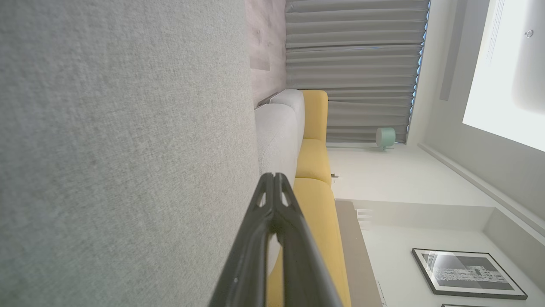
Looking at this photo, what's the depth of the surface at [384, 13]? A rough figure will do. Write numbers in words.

Three hundred two centimetres

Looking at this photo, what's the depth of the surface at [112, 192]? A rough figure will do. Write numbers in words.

Eleven centimetres

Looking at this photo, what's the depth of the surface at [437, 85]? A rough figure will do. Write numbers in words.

Three hundred fifteen centimetres

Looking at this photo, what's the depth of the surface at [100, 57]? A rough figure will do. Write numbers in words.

Eleven centimetres

